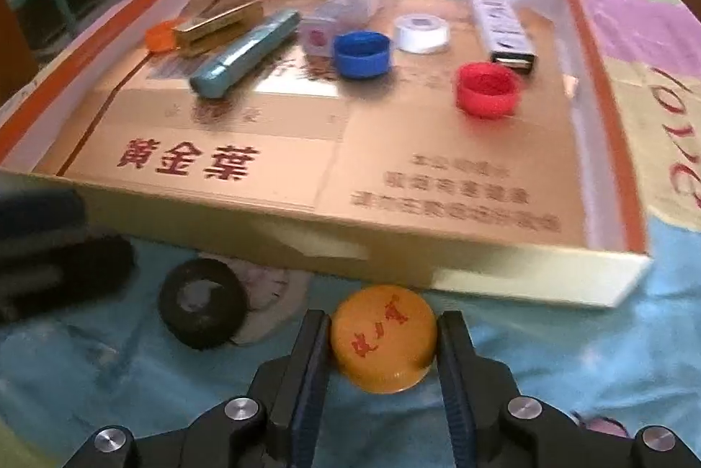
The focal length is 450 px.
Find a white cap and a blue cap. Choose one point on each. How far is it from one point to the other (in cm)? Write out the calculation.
White cap: pixel (417, 32), depth ≈ 22.2 cm
Blue cap: pixel (361, 54), depth ≈ 22.1 cm
Gap across the image ≈ 3.2 cm
Depth gap = 22.2 − 22.1 = 0.1 cm
Distance = √(gap across the image² + depth gap²) = √(3.2² + 0.1²) = 3.2 cm
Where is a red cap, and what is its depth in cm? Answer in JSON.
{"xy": [485, 86], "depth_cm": 20.0}
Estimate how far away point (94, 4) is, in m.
2.12
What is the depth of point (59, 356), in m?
0.13
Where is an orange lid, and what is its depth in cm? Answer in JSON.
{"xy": [385, 327], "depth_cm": 11.6}
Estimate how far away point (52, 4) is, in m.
1.79
